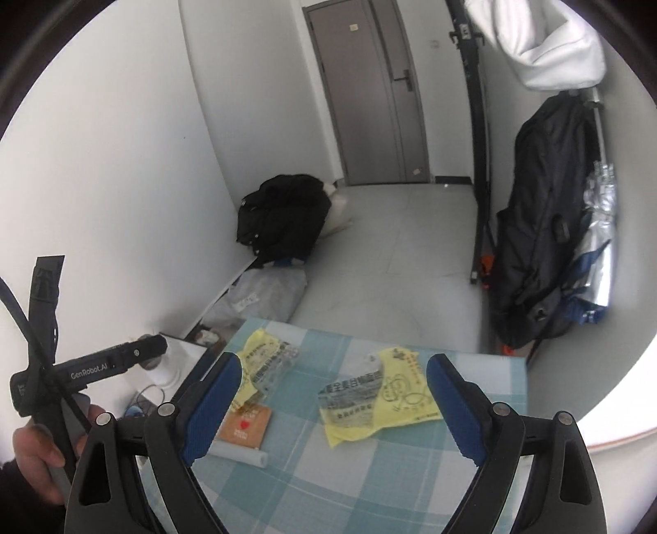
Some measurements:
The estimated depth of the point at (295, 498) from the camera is 7.7 inches.
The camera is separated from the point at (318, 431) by 10.2 inches.
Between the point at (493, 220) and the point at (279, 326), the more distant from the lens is the point at (493, 220).
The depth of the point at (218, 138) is 40.9 inches.
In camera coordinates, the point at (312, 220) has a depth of 44.7 inches.
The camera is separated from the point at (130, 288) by 28.9 inches.
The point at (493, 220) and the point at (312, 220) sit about 34.6 inches from each other.
